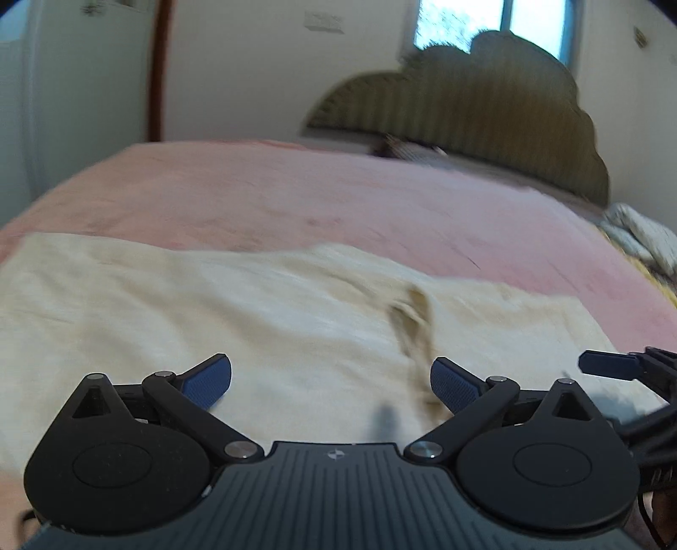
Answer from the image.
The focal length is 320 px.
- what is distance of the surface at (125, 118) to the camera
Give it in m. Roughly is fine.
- Around 0.95 m.
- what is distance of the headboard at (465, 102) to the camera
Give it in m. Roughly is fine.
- Around 1.25 m.
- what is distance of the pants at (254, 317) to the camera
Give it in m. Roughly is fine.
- Around 0.21 m.
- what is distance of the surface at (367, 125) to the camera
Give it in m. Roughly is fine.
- Around 1.30 m.
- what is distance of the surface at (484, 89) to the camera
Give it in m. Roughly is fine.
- Around 1.20 m.
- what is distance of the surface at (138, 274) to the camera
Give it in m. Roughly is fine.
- Around 0.22 m.
